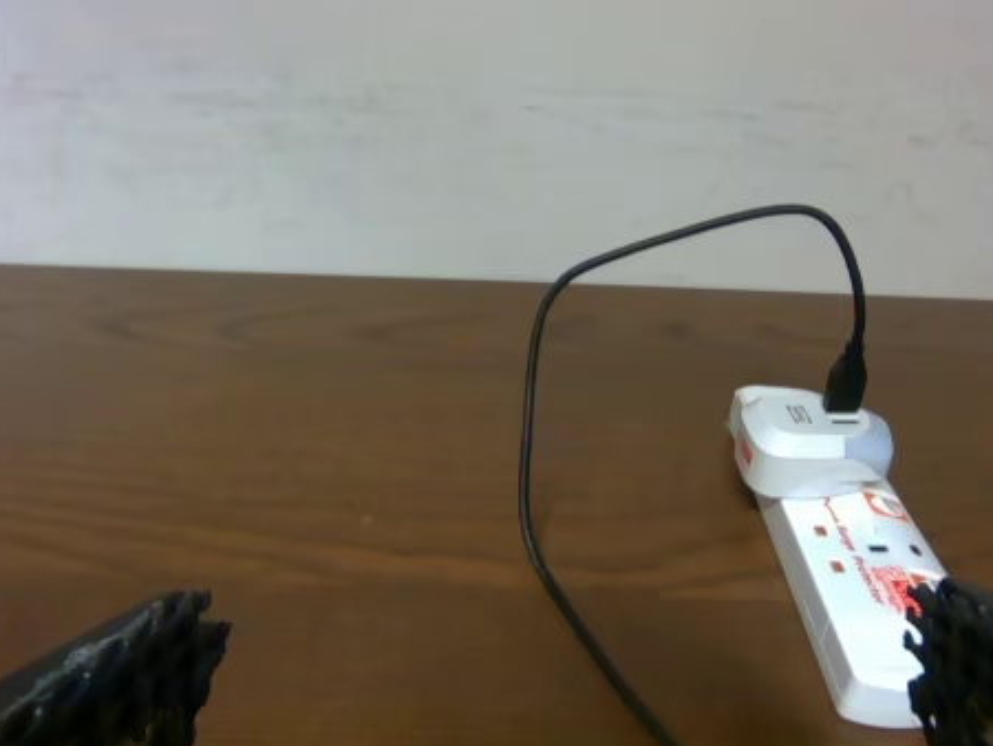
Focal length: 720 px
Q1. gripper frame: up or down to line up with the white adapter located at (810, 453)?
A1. down

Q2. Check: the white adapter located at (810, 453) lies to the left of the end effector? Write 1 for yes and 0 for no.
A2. 0

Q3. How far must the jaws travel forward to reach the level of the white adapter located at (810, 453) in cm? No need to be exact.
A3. 22 cm

